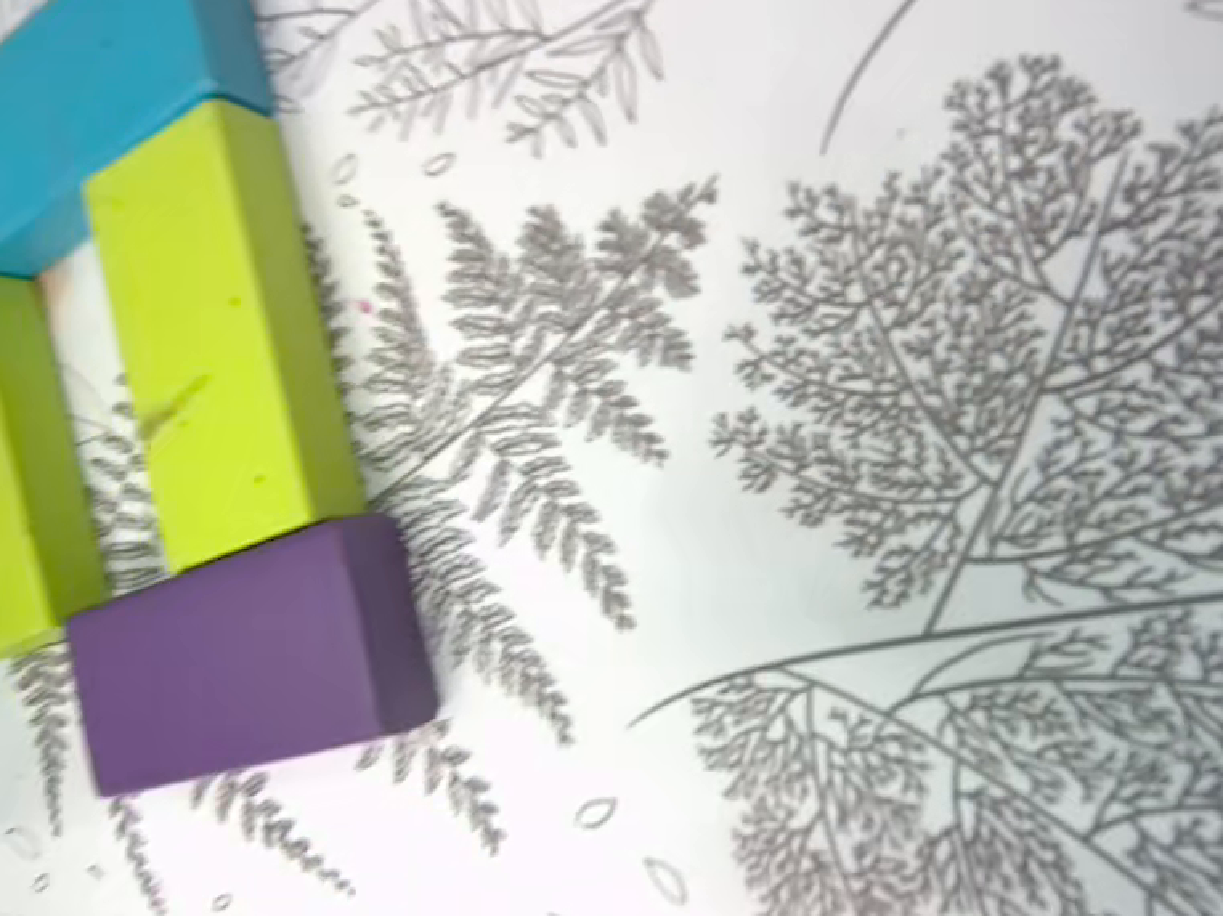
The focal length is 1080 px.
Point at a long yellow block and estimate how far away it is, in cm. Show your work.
Position in the image: (196, 202)
Endpoints: (170, 125), (268, 539)
Span in the image = sqrt((268 - 170)**2 + (539 - 125)**2) = 425 px
Actual span ~ 5.9 cm
Depth = focal length * actual span / span in the image = 1080 * 5.9 / 425 = 15.0 cm
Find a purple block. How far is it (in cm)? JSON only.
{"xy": [251, 664], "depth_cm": 15.7}
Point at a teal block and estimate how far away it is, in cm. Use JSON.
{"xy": [132, 42], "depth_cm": 16.2}
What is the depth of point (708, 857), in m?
0.139
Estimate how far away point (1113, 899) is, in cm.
11.6
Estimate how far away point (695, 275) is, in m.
0.136
